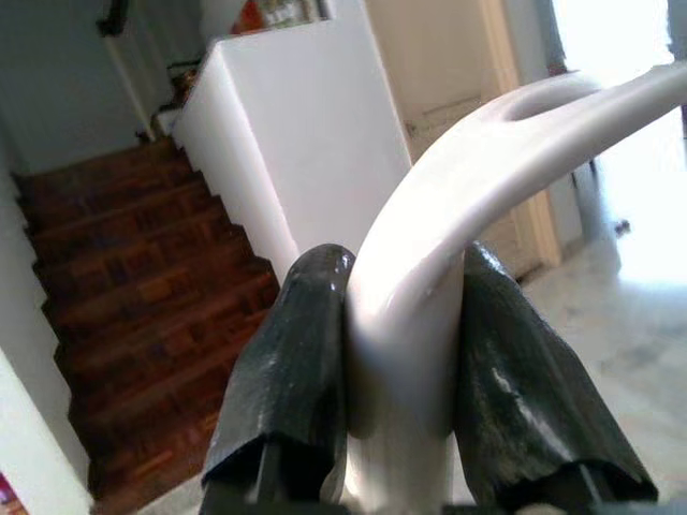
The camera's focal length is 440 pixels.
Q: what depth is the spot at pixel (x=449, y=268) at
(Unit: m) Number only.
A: 0.06
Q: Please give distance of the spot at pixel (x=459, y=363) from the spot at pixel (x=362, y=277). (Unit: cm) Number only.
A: 2
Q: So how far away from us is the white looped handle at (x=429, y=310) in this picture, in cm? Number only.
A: 6
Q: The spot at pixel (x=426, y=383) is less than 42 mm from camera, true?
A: No
